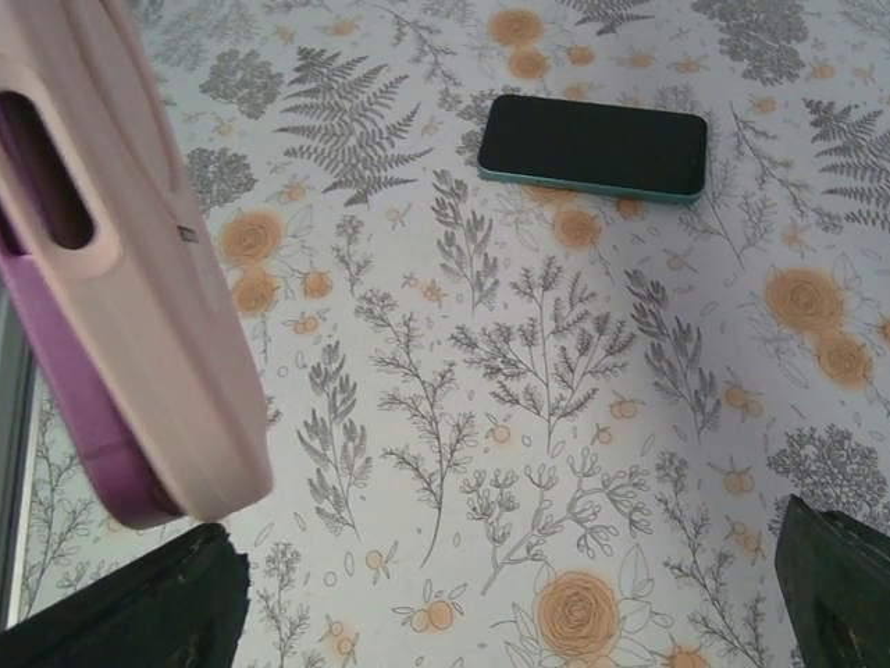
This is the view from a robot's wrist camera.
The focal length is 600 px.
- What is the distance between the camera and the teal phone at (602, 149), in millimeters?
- I'd say 389 mm.
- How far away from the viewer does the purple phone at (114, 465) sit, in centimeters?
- It's about 8.2 cm away.
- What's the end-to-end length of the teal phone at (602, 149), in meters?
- It's 0.145 m long.
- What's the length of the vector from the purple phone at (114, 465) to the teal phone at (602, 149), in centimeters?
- Estimated: 35.7 cm.
